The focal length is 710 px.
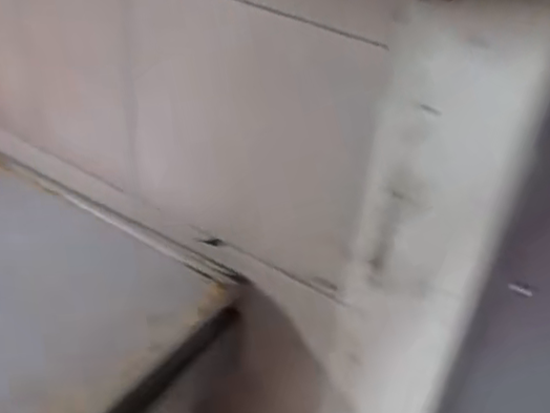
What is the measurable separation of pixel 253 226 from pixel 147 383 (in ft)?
1.051

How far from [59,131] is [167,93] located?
1.155 ft

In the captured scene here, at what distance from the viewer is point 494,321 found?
0.530 m

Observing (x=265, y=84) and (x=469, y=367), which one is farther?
(x=265, y=84)

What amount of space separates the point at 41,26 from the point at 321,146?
485 millimetres

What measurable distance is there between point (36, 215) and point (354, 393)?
474 mm

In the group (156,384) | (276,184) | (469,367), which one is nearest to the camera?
(469,367)

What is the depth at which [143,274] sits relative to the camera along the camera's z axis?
85.6 centimetres

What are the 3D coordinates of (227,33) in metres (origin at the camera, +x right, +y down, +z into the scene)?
(-0.051, -0.181, 0.753)

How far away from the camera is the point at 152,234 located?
0.919 metres

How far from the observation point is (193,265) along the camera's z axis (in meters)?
0.855

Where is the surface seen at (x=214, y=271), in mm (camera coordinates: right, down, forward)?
(-72, 77, 838)

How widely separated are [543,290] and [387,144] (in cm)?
20.5

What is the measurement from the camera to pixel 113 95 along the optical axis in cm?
110.7

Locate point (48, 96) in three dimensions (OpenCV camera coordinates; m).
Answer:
(-0.380, -0.185, 1.185)

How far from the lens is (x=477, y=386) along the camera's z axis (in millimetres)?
575

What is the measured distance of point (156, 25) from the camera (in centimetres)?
84.3

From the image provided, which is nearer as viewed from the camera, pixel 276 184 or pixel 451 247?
pixel 451 247

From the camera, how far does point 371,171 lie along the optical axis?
2.258ft

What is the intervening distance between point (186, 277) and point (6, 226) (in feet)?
0.884

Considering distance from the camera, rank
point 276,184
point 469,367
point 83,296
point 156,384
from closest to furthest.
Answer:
point 469,367 < point 156,384 < point 83,296 < point 276,184

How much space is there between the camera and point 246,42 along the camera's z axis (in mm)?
744

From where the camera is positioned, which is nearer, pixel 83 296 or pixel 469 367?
pixel 469 367
